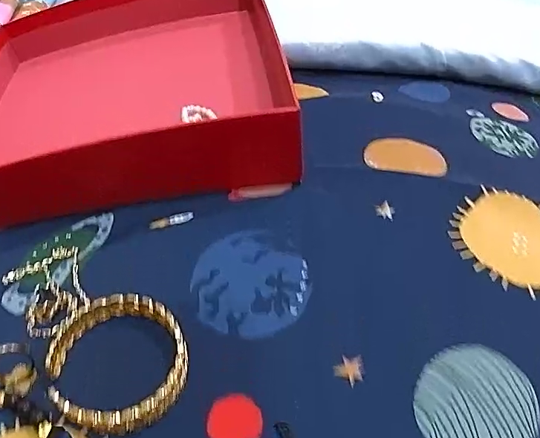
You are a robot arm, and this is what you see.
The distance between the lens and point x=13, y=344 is 6.8 in.
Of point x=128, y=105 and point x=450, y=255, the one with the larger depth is point x=128, y=105.
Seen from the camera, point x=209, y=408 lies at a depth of 5.8 in.
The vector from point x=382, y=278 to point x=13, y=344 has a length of 6.4 in.
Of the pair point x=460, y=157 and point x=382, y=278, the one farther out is point x=460, y=157.
